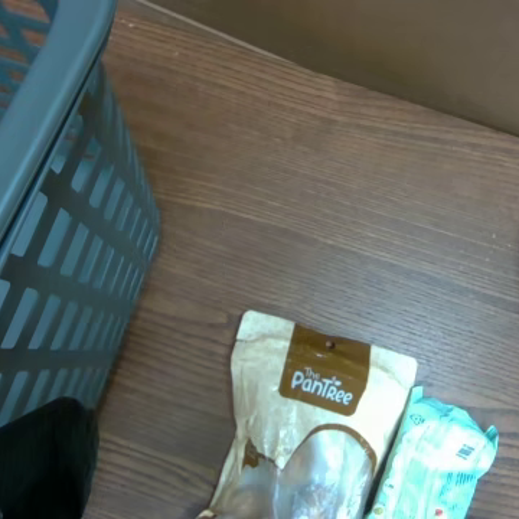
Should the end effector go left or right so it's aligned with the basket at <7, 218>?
Left
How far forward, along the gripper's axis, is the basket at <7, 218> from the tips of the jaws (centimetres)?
5.6 cm
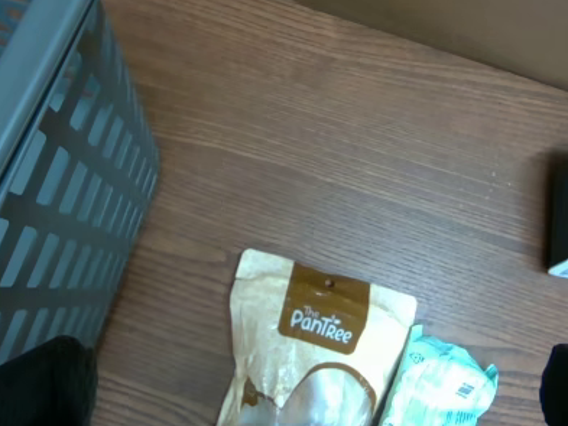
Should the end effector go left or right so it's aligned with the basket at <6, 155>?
Left
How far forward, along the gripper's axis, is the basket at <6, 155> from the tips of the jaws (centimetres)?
5.5 cm
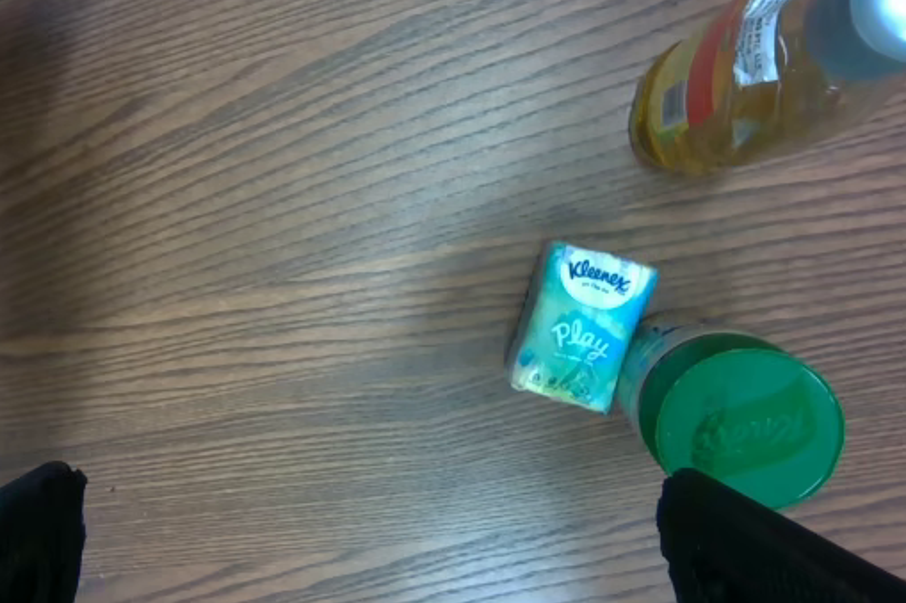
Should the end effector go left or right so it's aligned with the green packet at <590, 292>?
Right
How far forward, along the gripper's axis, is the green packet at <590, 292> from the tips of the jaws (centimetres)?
17.2 cm
